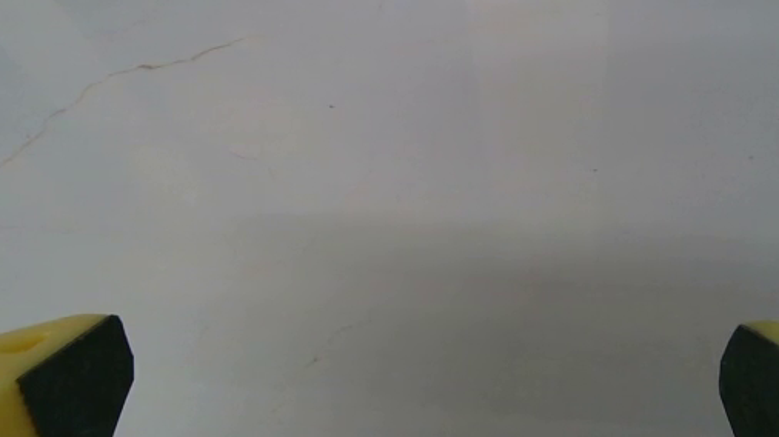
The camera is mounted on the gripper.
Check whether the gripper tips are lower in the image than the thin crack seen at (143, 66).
Yes.
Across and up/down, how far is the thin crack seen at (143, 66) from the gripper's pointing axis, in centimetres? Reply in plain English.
You'd move 12.5 centimetres left and 2.3 centimetres down.
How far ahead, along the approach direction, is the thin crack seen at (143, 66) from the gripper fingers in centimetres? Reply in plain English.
18.3 centimetres in the pointing direction.
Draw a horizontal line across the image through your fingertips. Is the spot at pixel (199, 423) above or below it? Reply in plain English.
The spot at pixel (199, 423) appears below the fingertips in the image.
